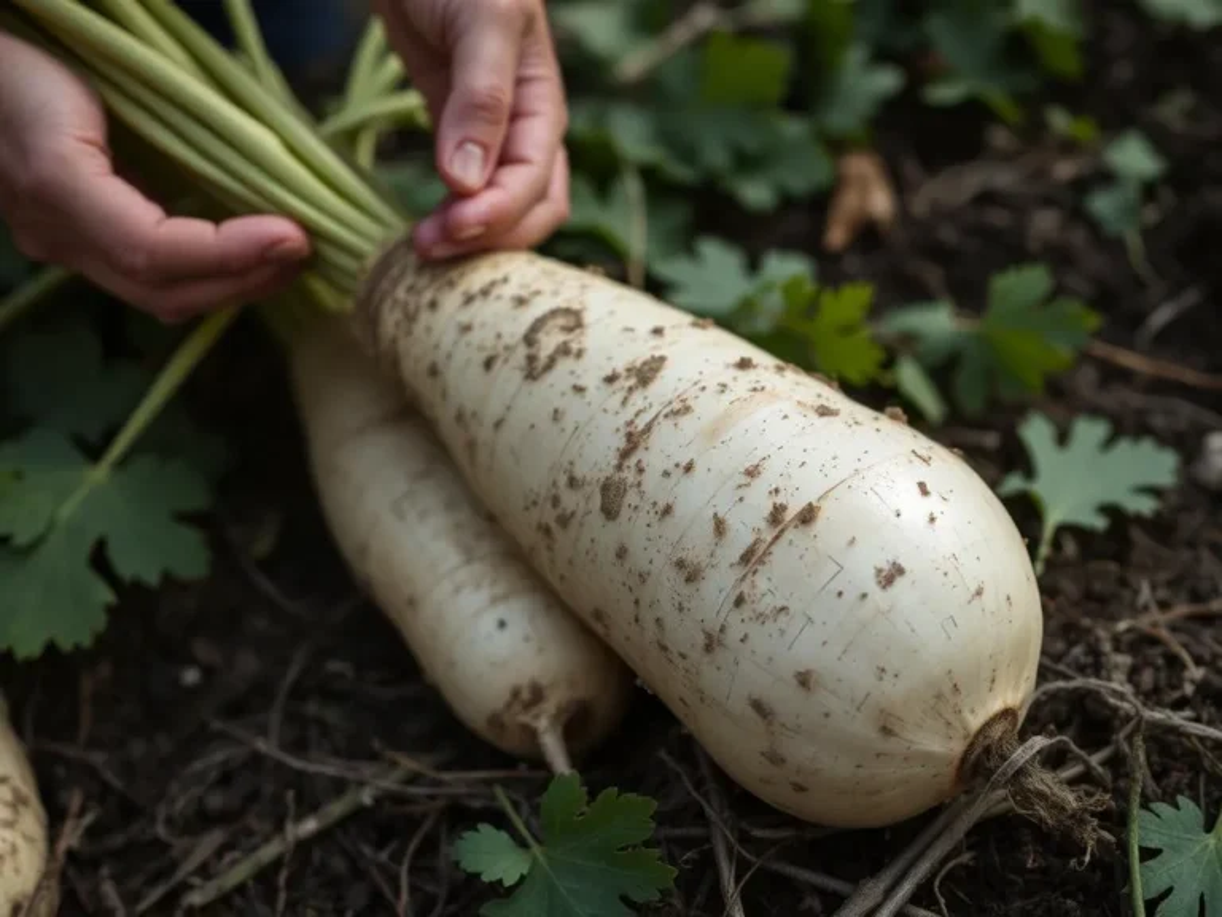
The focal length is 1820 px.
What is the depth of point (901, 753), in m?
0.476
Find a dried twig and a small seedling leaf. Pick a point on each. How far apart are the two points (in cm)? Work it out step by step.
Dried twig: at (293, 838), depth ≈ 55.5 cm
Small seedling leaf: at (1089, 475), depth ≈ 59.2 cm
Difference across the image ≈ 27.6 cm
Depth difference = 59.2 − 55.5 = 3.7 cm
Straight-line distance = √(difference across the image² + depth difference²) = √(27.6² + 3.7²) = 27.8 cm
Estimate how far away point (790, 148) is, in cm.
72.2
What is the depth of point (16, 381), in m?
0.652
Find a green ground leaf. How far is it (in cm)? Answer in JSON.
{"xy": [1000, 336], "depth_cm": 62.9}
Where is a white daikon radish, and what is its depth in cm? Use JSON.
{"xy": [729, 529], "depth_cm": 49.2}
